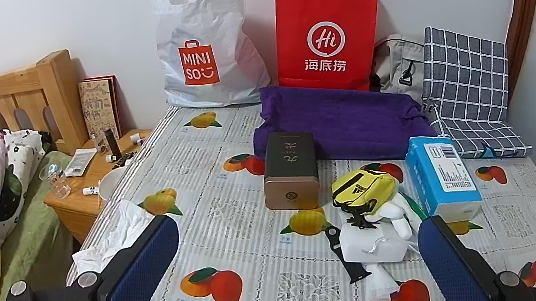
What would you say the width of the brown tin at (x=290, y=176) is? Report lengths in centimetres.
7.8 centimetres
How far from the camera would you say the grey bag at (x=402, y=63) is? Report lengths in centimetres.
66.8 centimetres
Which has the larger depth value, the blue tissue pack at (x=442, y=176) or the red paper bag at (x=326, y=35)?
the red paper bag
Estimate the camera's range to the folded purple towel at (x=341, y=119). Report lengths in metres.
0.639 metres
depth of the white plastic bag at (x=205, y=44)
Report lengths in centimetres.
54.7 centimetres
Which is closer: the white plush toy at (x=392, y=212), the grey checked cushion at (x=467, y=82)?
the white plush toy
